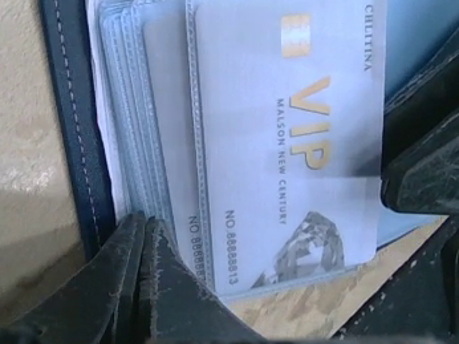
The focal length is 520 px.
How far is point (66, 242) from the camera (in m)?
0.14
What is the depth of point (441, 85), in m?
0.15
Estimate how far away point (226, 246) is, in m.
0.15
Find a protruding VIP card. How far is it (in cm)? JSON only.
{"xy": [292, 59], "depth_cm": 13.7}
